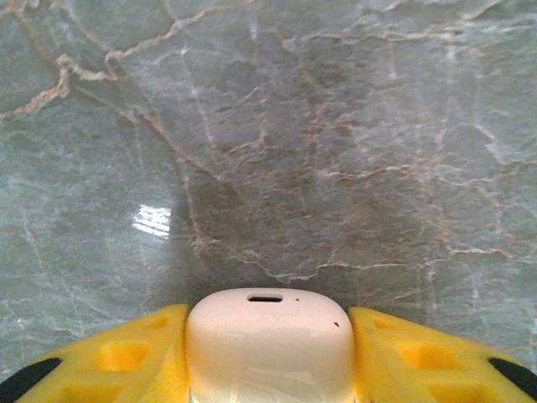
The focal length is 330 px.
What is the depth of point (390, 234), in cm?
8.5
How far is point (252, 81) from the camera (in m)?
0.075
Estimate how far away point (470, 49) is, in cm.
6.9
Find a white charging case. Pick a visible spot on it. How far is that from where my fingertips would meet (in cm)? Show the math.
Where the fingertips would meet: at (273, 322), depth ≈ 9.3 cm
White charging case: at (263, 344), depth ≈ 7.9 cm
Forward = object depth - fingertip depth = 7.9 - 9.3 = -1.4 cm
Right of the fingertips ≈ -0.2 cm
Down from the fingertips ≈ 0.0 cm
Total distance = √(forward² + right² + down²) = √((-1.4)² + (-0.2)² + 0.0²) = 1.4 cm
